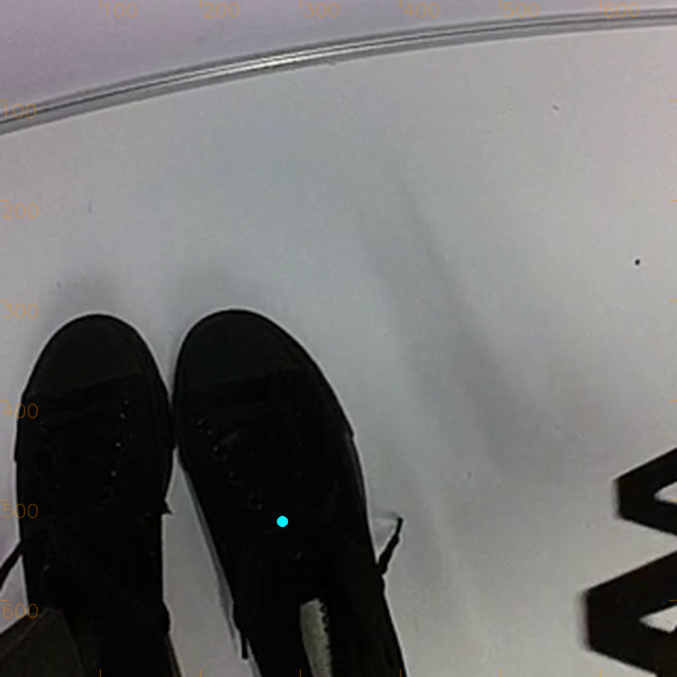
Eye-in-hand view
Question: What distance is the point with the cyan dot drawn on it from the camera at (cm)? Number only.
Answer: 32.7

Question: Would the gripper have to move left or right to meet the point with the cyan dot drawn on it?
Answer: left

